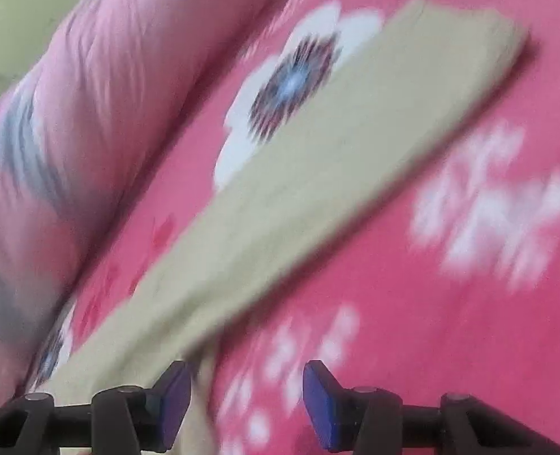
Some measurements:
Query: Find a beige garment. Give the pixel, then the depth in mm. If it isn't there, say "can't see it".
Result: (308, 187), 278 millimeters
